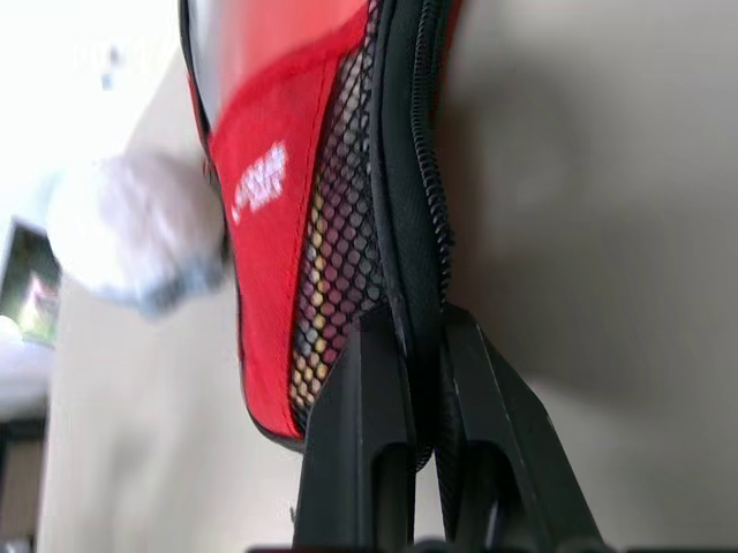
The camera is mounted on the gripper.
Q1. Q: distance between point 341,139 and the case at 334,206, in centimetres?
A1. 1.7 centimetres

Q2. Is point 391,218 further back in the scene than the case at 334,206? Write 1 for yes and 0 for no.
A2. 0

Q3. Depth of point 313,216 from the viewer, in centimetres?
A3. 11.5 centimetres

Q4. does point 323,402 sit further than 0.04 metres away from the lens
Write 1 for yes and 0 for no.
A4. 1

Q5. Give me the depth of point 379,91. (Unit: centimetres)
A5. 9.4 centimetres

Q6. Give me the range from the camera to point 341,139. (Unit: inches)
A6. 4.3 inches

